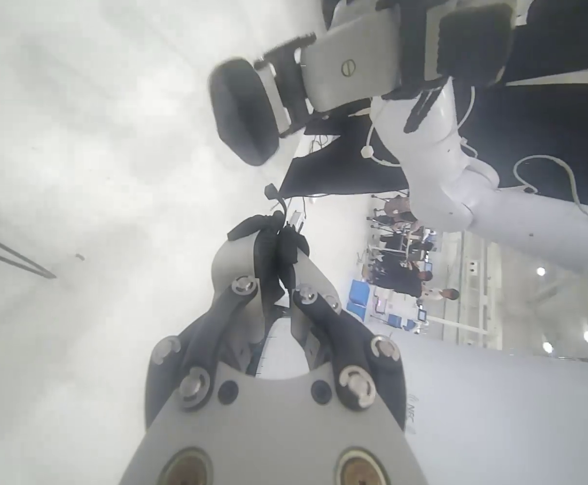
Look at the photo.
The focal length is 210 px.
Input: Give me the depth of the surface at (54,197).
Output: 16.3 centimetres from the camera.
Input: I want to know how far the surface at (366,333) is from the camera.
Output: I'd say 7.9 centimetres.
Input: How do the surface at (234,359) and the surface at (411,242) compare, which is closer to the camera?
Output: It looks like the surface at (234,359) is nearer.
